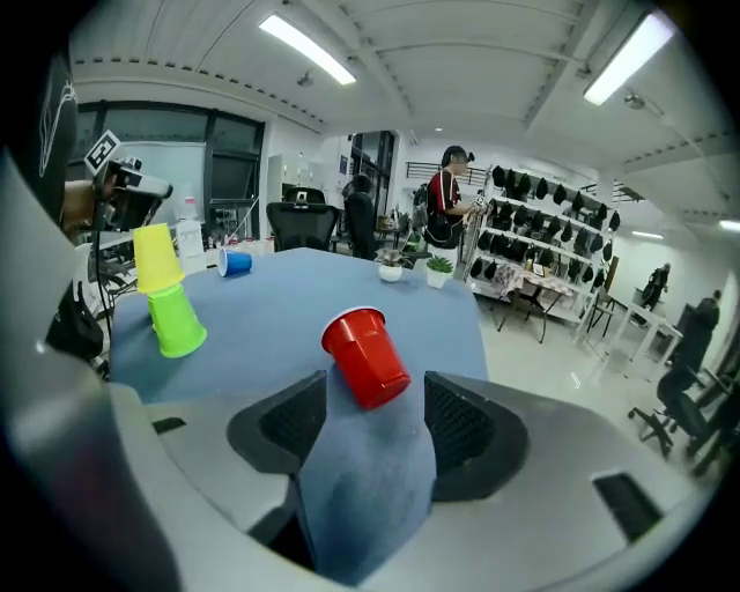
### I want to know how far the spot at (x=498, y=294) is from the camera. Answer in feet. No need to be exact. Tell me briefly.
Roughly 7ft from the viewpoint.

### Quick one: depth of the spot at (x=365, y=219)? Answer in feet. No need to be exact. Tell me briefly.
Around 3ft.

### Report the depth difference of the spot at (x=248, y=152) with respect to the spot at (x=470, y=317). Answer in feet. No need to be exact. Tell me briefly.
Looks like 6ft.

### If I'm looking through this camera, how far away is the spot at (x=261, y=185)? Answer in feet. No need to be exact. Tell me briefly.
About 8ft.

### How far away from the viewer does the spot at (x=327, y=215) sit? Answer in feet. No need to be exact. Tell me briefly.
About 4ft from the camera.

### Say how far the spot at (x=248, y=152) is from the spot at (x=454, y=193). Answer in feet. No need to be exact. Tell me briefly.
Just about 11ft.

### Depth of the spot at (x=454, y=193) from the viewer? Answer in feet. No need to be exact. Tell me briefly.
4ft, roughly.

### Checking: how far is the spot at (x=327, y=215) from the spot at (x=498, y=294)? Answer in feet. No need to be exact. Tell me briefly.
The distance is about 7ft.

